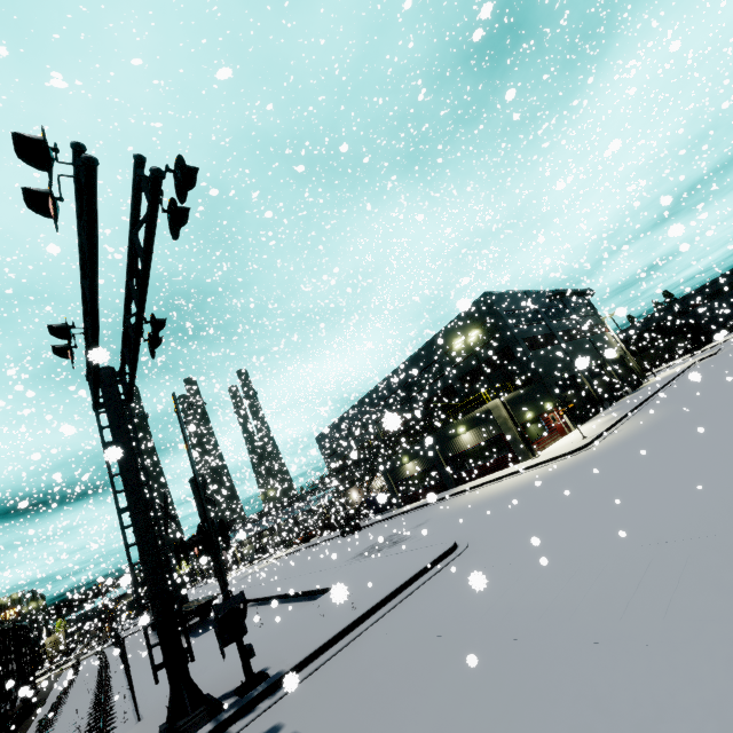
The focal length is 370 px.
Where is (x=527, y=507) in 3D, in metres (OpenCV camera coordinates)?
(6.23, 5.48, 14.19)

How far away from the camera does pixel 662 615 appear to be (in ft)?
16.3

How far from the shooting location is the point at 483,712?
4770 millimetres

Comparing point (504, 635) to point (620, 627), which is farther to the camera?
point (504, 635)

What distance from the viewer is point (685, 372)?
1465 inches

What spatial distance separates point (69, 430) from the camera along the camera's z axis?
3244 millimetres

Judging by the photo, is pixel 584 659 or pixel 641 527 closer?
pixel 584 659

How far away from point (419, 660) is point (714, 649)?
15.2 feet

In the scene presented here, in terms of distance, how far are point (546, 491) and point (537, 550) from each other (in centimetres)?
666

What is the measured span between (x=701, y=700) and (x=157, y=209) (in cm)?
887

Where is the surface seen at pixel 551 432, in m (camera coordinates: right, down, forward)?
(15.07, 5.37, 29.86)

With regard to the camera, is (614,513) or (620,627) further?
(614,513)

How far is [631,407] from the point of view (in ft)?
92.1

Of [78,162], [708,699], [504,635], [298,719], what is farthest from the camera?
[298,719]

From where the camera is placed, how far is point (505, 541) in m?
11.4

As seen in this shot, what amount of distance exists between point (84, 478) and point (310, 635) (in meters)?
8.80

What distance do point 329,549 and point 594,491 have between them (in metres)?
28.1

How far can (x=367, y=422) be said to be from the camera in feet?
176

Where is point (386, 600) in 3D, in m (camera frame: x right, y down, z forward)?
(0.58, 6.82, 10.67)

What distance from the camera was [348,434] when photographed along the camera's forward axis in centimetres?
5750

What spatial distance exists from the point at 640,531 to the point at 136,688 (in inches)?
762

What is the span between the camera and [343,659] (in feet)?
28.0

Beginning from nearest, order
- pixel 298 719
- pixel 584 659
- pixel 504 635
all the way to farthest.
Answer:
pixel 584 659 → pixel 504 635 → pixel 298 719
